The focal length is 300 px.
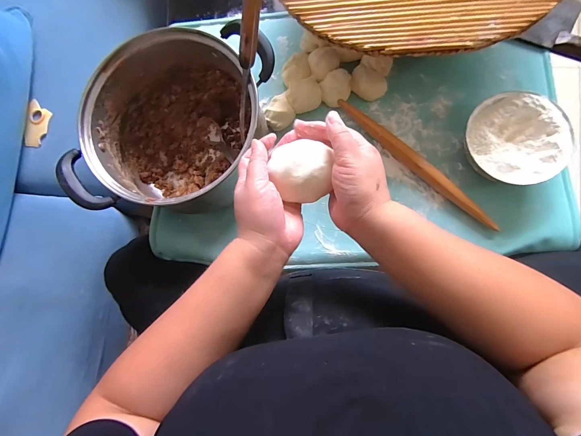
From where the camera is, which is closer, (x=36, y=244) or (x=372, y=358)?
(x=372, y=358)

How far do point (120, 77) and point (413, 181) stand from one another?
1.646ft

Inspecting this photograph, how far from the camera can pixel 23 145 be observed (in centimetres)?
64.7

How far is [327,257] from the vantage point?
0.503 m

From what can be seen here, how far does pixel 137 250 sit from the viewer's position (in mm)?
585

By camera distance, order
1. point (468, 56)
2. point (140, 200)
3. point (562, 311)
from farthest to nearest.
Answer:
1. point (468, 56)
2. point (140, 200)
3. point (562, 311)

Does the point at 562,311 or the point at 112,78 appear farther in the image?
the point at 112,78

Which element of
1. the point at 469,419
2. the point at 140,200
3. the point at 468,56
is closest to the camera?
the point at 469,419

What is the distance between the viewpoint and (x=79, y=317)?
617 millimetres

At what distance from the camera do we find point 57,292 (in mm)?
612

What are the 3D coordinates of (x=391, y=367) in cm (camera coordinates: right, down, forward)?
(6.6, 9.7, 19.3)

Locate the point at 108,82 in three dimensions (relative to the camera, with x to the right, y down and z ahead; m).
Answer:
(-0.273, -0.204, 0.447)

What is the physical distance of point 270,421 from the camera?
7.10 inches

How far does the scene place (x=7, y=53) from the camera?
2.017ft

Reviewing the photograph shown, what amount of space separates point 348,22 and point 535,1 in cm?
24.3

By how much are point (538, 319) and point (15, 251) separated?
2.876 feet

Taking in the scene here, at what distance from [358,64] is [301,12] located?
0.479 feet

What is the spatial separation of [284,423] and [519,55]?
66.7 centimetres

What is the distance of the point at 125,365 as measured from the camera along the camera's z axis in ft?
0.885

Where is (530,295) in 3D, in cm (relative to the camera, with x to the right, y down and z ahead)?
(19.9, 6.4, 24.6)

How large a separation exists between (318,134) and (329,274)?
18.8cm

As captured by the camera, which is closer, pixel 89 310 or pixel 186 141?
pixel 186 141

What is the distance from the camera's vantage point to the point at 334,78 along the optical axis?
0.502 meters
